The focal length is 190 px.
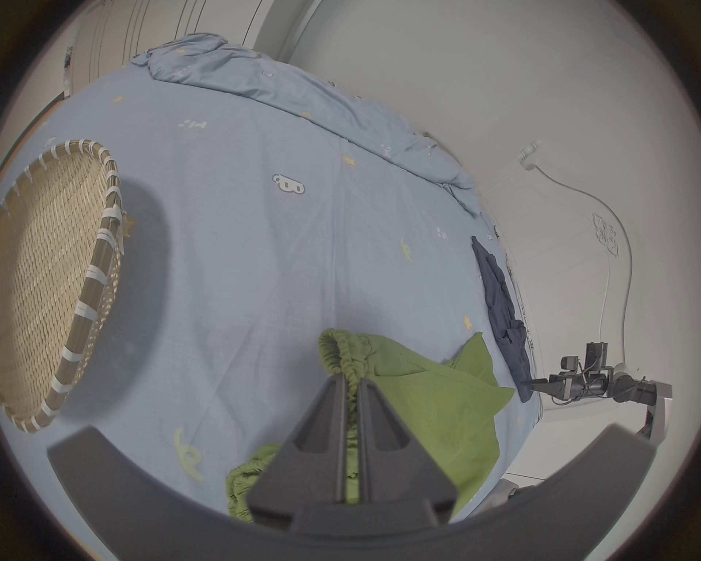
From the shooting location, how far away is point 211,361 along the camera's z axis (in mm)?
137

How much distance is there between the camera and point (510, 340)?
443 mm

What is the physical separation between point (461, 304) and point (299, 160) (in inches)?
17.63

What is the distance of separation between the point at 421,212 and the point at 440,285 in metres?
0.207

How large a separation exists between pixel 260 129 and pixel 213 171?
0.159 meters

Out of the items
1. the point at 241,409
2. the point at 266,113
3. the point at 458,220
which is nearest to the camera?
the point at 241,409

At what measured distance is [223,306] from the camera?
160 millimetres

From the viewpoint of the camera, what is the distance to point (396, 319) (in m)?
0.271

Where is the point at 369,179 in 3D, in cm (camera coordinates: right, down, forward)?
(4.0, -22.4, 38.8)

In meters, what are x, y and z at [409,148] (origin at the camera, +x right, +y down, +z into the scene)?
(0.188, -0.428, 0.523)

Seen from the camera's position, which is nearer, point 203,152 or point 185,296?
point 185,296

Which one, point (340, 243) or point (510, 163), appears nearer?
point (340, 243)

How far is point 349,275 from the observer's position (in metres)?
0.256

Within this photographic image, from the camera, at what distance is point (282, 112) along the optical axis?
0.338m

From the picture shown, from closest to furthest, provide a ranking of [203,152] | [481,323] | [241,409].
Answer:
[241,409] < [203,152] < [481,323]

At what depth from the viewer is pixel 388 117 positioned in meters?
0.549

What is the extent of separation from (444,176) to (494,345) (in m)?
0.617

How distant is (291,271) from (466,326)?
1.240ft

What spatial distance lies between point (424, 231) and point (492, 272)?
0.395m

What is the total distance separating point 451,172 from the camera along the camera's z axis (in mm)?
643

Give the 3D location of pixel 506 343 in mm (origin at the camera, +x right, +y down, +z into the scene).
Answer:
(444, 181, 428)

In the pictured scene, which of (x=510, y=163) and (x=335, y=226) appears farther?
(x=510, y=163)

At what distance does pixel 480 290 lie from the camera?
1.609 feet
